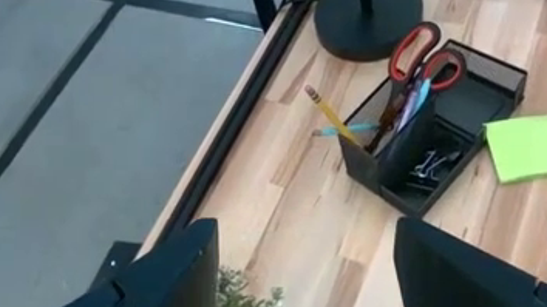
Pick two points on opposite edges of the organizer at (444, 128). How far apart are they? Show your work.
Real size ≈ 21.6 cm
Edges: (370, 189), (486, 54)
Size in pixels = √((486 − 370)² + (189 − 54)²) = 178 px
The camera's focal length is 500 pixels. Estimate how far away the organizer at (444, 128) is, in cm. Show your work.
Distance = focal length × real size ÷ size in pixels = 500 × 21.6 ÷ 178 = 60.7 cm
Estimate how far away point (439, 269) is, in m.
0.08
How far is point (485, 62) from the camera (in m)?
0.60
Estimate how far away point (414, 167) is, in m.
0.58
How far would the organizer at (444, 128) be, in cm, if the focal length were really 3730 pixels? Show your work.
Distance = focal length × real size ÷ size in pixels = 3730 × 21.6 ÷ 178 = 452.6 cm
